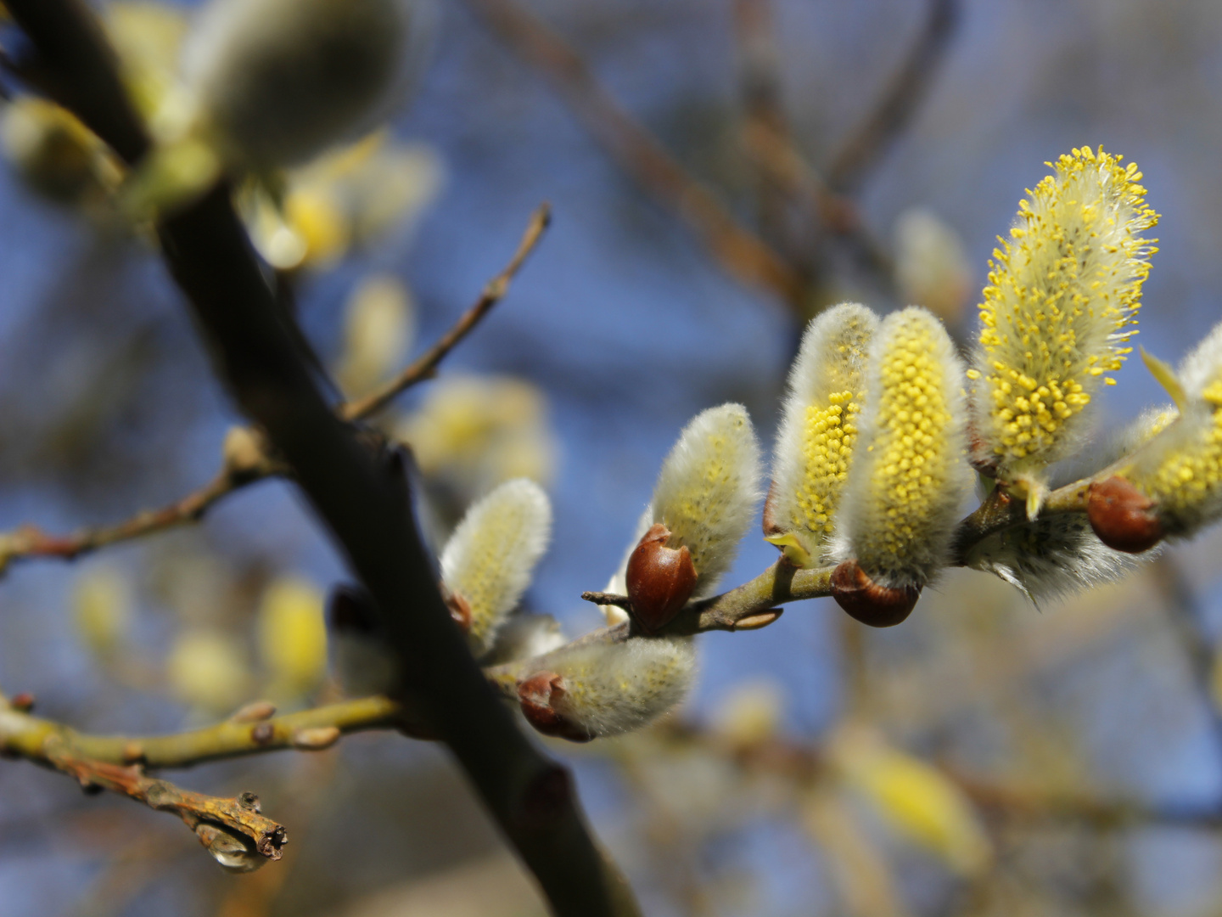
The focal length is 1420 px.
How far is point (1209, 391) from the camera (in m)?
0.104
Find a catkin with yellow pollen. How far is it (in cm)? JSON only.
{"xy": [1057, 310], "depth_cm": 10.8}
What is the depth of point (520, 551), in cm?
14.1
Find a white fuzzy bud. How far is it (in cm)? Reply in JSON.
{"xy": [908, 455], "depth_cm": 10.7}
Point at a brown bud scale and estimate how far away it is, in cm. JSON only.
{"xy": [658, 579], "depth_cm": 12.1}
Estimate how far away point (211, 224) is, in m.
0.109
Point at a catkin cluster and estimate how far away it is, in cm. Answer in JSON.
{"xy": [929, 457], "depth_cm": 10.7}
